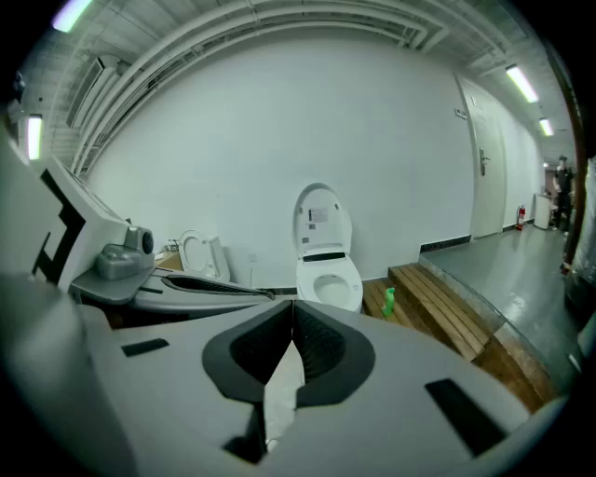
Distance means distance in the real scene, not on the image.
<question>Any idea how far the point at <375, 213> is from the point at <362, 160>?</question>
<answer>0.425 meters</answer>
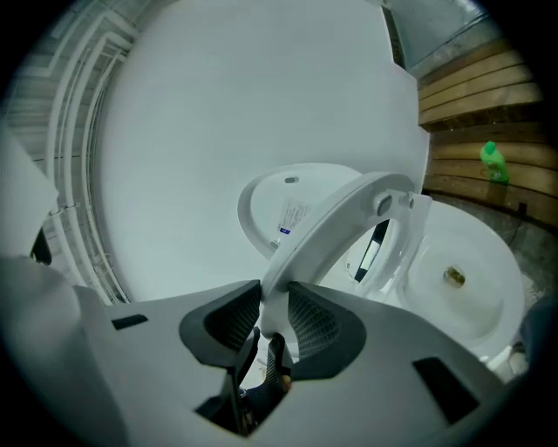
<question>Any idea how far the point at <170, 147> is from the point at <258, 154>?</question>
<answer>0.462 meters</answer>
